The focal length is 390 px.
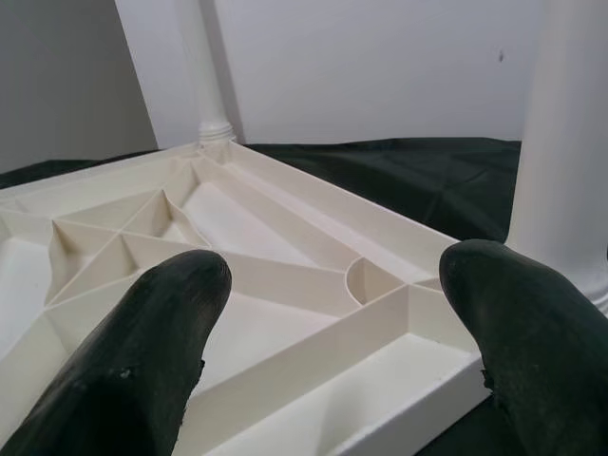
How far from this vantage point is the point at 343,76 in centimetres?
53.8

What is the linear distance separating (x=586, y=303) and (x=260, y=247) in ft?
0.873

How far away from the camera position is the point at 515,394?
2.80 inches

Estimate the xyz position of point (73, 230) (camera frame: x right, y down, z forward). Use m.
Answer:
(-0.187, 0.006, 0.312)

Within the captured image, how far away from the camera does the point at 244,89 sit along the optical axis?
0.600m

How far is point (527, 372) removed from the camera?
6.8cm

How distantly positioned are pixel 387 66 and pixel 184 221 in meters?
0.341

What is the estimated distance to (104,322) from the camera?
0.215 feet

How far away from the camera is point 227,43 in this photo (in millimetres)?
582

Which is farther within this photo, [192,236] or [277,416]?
[192,236]

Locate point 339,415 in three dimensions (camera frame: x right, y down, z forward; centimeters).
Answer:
(1.5, 8.3, 16.4)

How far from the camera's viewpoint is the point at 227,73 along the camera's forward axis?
1.970ft

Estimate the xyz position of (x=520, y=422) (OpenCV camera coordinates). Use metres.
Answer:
(0.040, 0.037, 0.070)

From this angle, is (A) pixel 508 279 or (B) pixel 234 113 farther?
(B) pixel 234 113

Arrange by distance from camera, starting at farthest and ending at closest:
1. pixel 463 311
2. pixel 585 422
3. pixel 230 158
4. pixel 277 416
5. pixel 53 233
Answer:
pixel 230 158, pixel 53 233, pixel 277 416, pixel 463 311, pixel 585 422

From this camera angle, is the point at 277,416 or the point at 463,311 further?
the point at 277,416

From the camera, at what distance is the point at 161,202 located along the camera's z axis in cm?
39.3

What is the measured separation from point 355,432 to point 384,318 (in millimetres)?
60

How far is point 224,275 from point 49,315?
0.578 feet

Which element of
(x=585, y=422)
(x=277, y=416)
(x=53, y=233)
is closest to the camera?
(x=585, y=422)

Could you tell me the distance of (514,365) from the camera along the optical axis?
0.234ft

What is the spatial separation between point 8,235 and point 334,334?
35.1 centimetres

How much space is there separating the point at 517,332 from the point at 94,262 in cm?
26.3
